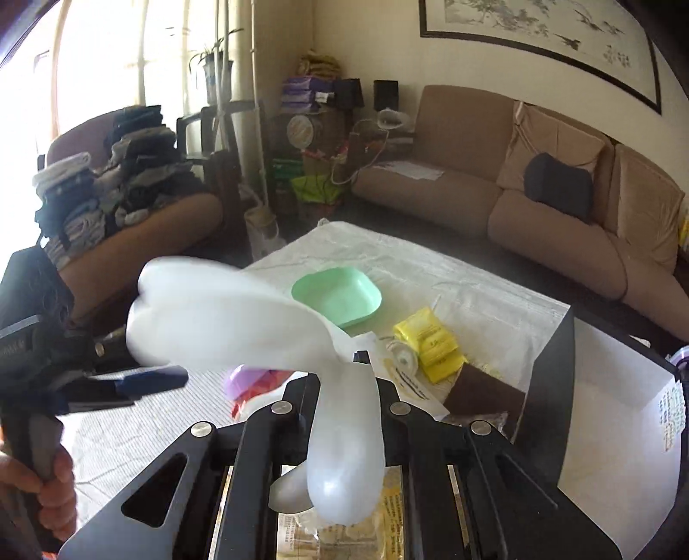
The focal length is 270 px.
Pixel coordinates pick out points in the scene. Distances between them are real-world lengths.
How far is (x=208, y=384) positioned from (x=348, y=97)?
1798mm

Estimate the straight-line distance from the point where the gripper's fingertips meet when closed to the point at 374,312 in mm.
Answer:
259

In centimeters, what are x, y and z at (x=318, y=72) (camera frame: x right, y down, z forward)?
(-15.5, -151.5, 142.7)

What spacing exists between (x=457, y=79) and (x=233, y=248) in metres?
1.600

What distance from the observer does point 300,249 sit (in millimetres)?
558

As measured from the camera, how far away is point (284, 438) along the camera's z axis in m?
0.074

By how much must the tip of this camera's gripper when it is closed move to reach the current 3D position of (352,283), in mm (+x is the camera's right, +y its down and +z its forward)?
(20, -40, 318)

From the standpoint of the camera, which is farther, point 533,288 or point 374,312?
point 533,288

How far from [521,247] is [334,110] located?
1457 millimetres

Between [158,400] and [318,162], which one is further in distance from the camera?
[318,162]

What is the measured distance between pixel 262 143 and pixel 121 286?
3.110 feet

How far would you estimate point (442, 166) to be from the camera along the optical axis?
1.266 metres

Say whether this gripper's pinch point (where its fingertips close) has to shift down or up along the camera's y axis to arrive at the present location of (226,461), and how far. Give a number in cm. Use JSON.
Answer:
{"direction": "down", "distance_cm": 1.9}

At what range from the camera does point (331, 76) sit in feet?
4.833

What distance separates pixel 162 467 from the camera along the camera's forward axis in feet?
0.153

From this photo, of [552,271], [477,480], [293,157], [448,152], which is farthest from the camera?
[293,157]

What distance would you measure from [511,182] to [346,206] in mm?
840

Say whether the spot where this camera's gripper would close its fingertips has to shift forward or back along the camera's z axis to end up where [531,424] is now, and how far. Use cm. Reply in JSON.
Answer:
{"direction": "forward", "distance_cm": 7.0}

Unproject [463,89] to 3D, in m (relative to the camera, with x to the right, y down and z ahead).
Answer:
(0.692, -1.093, 1.054)

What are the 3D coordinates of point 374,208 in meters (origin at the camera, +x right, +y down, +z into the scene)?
(0.149, -0.333, 1.102)

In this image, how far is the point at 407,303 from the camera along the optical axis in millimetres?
423

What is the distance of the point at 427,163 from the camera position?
4.248 feet

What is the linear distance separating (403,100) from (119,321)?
191.9cm

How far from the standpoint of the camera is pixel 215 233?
2.938 feet

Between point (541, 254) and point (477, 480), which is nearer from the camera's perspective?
point (477, 480)

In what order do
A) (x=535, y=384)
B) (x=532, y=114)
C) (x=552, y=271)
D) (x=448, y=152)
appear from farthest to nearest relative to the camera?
(x=448, y=152), (x=532, y=114), (x=552, y=271), (x=535, y=384)

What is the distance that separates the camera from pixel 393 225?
1082mm
